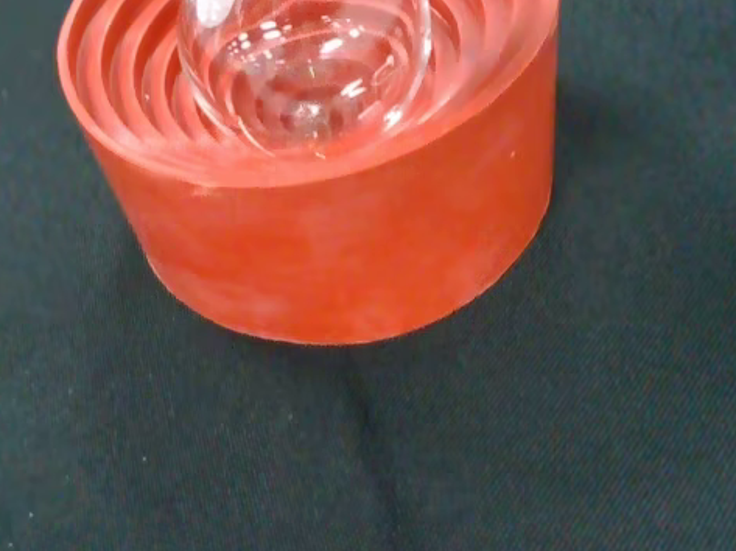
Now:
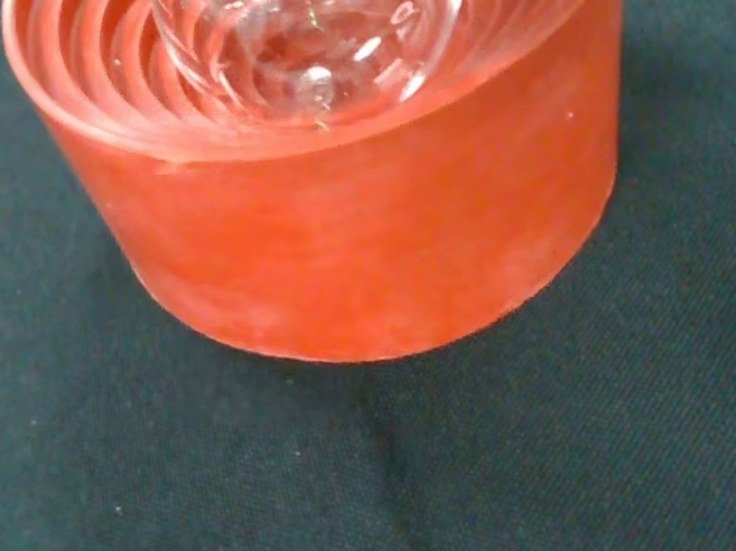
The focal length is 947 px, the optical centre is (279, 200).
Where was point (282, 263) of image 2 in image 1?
[284, 265]
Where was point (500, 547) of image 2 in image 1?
[450, 488]
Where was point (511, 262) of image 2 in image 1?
[464, 266]
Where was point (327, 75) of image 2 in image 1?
[319, 110]
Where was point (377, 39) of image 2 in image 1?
[360, 81]
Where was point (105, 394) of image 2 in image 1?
[130, 369]
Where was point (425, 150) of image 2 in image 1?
[400, 180]
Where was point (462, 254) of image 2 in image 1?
[426, 260]
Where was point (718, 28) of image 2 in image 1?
[637, 76]
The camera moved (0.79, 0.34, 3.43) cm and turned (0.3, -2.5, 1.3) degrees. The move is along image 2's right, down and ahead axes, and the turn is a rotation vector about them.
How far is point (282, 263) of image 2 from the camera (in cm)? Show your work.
Match in image 1: (284, 265)
Lens distortion: small
Without the rotation = (284, 265) rotated by (-0.3, 2.5, -1.3) degrees = (327, 269)
Disparity in x = 327 - 282 = 45 px
Pixels from centre = 327 - 279 = 48 px
Depth = (focal length * move right - pixels from centre * move ahead) / disparity = (947 * 0.79 - 48 * 3.43) / 45 = (748.13 - 164.64) / 45 = 583.49 / 45 = 13.0 cm
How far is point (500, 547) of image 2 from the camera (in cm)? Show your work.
Match in image 1: (450, 488)
Lens distortion: small
Without the rotation = (450, 488) rotated by (-0.3, 2.5, -1.3) degrees = (500, 492)
Disparity in y = 492 - 547 = -55 px
Pixels from centre = 492 - 200 = 292 px
Depth = (focal length * move down - pixels from centre * move ahead) / disparity = (947 * 0.34 - 292 * 3.43) / (-55) = (321.98 - 1001.56) / (-55) = -679.58 / (-55) = 12.4 cm
